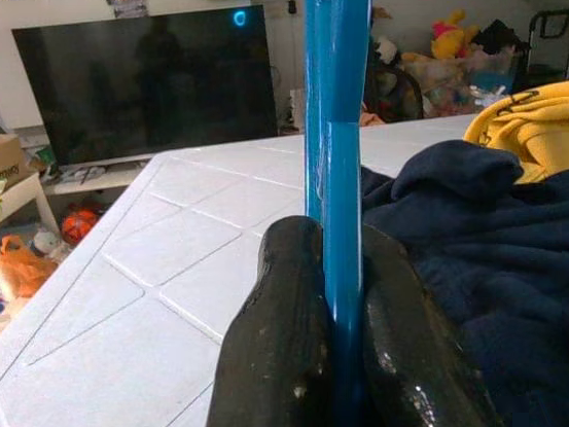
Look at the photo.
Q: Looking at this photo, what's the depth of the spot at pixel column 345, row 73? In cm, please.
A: 7.1 cm.
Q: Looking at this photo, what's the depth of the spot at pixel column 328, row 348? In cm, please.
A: 6.1 cm.
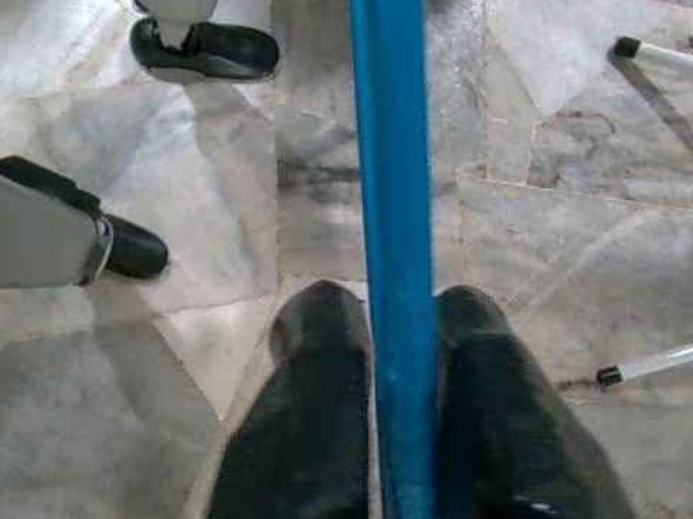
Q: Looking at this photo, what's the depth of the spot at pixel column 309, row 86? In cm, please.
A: 79.5 cm.
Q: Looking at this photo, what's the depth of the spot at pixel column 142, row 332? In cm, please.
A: 75.9 cm.
